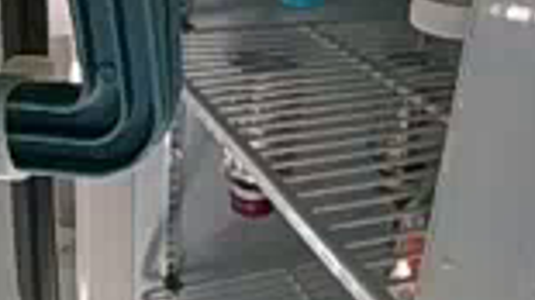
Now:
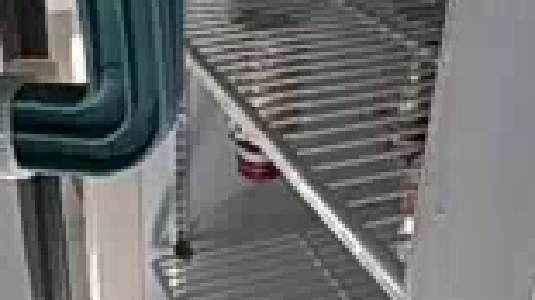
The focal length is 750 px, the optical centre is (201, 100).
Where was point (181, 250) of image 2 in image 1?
[170, 282]
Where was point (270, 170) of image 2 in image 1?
[265, 207]
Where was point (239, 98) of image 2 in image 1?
[238, 139]
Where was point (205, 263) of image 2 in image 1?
[193, 297]
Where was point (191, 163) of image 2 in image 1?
[184, 198]
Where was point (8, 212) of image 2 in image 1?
[0, 242]
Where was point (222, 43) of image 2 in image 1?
[220, 84]
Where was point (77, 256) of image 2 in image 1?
[68, 287]
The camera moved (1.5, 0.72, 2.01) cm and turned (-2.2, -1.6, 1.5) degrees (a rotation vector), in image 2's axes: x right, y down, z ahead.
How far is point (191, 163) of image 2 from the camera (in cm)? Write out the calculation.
In image 1: (184, 198)
Lens distortion: small
With the camera's turn undone = (184, 198) rotated by (2.2, 1.6, -1.5) degrees = (207, 169)
Shift in x = 207 − 191 = 16 px
Pixels from centre = 207 − 201 = 6 px
Depth = (focal length × move right − pixels from centre × move ahead) ÷ shift = (750 × 1.5 − 6 × 2.01) ÷ 16 = (1125 − 12.06) ÷ 16 = 1112.94 ÷ 16 = 69.6 cm
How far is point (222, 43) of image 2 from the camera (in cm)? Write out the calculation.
In image 1: (220, 84)
Lens distortion: small
With the camera's turn undone = (220, 84) rotated by (2.2, 1.6, -1.5) degrees = (240, 54)
Shift in x = 240 − 222 = 18 px
Pixels from centre = 240 − 201 = 39 px
Depth = (focal length × move right − pixels from centre × move ahead) ÷ shift = (750 × 1.5 − 39 × 2.01) ÷ 18 = (1125 − 78.39) ÷ 18 = 1046.61 ÷ 18 = 58.1 cm
